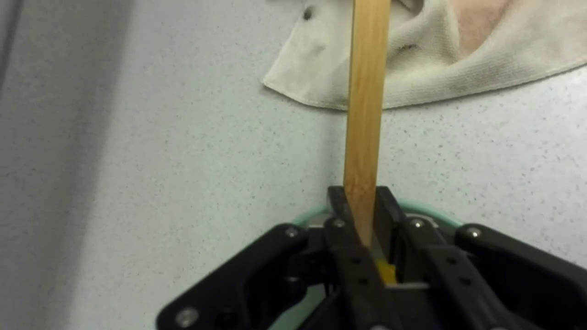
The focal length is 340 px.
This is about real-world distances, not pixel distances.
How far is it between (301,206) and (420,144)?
4.40 inches

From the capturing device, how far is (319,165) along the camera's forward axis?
0.976 ft

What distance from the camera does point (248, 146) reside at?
333mm

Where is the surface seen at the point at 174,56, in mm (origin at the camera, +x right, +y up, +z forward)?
(-143, 130, 400)

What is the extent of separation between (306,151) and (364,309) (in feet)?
0.766

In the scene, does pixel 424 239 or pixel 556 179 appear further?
pixel 556 179

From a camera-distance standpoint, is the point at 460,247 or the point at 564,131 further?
the point at 564,131

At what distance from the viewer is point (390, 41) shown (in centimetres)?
26.5

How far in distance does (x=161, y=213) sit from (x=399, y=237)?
305 mm

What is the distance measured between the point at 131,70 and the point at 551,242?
0.462 meters

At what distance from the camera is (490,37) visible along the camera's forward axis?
23.5 cm

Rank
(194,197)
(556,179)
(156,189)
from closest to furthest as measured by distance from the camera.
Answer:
(556,179)
(194,197)
(156,189)

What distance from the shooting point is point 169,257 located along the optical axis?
0.353m

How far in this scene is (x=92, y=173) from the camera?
427 millimetres

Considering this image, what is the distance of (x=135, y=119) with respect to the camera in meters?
0.410

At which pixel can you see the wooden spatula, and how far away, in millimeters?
(367, 101), 156 millimeters

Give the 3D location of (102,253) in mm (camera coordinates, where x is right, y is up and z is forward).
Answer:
(-226, -103, 397)

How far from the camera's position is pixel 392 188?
0.876ft
